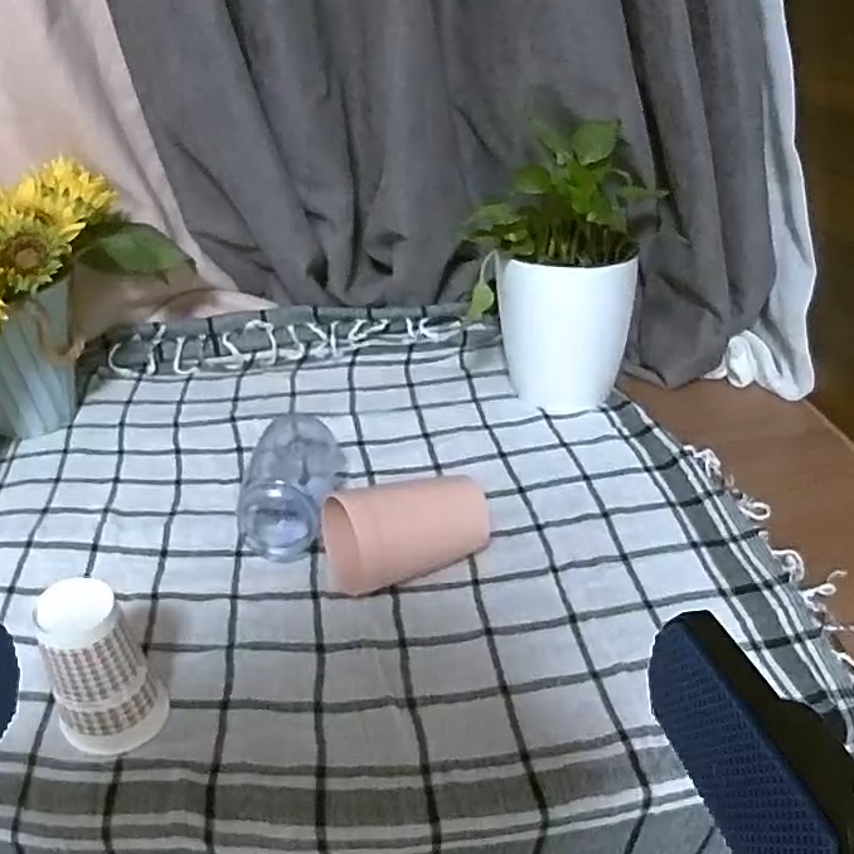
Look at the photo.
**If the orange cup at pixel x=387, y=534 started tipping sideways toward the white paper cup at pixel x=107, y=699, which side of the orange cup at pixel x=387, y=534, left or right as the camera sees it, would need a brace?**
left

**To drag a cursor across this photo from the orange cup at pixel x=387, y=534 to the white paper cup at pixel x=107, y=699, which way would you move the mouse, right or left?**
left

**Should a person facing the camera turn left to look at the white plant pot at pixel x=562, y=313?**
yes

